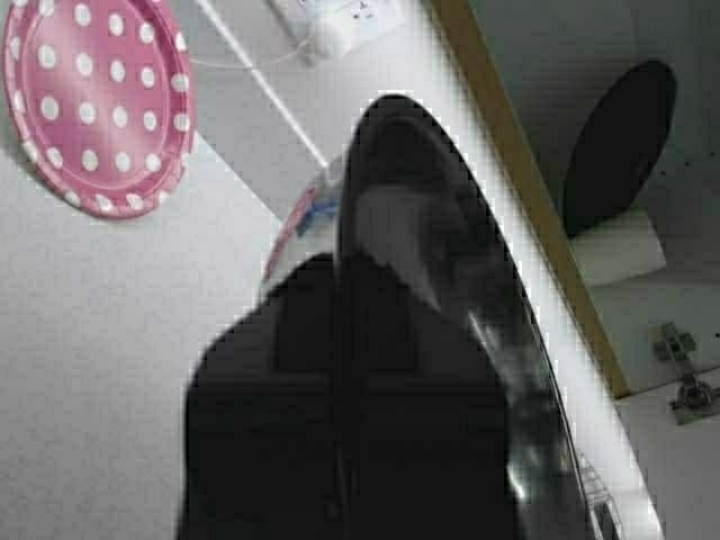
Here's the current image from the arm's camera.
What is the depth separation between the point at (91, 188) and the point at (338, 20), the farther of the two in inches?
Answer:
10.4
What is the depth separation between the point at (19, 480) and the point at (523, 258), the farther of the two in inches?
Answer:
31.2
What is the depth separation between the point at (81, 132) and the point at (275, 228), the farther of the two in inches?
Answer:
9.8
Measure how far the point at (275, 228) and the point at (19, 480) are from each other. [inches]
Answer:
17.3
